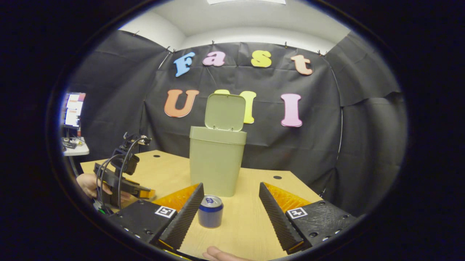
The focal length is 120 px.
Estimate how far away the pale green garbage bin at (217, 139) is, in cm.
41.3
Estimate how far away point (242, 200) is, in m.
0.393
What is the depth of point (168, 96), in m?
0.921
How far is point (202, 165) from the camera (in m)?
0.385
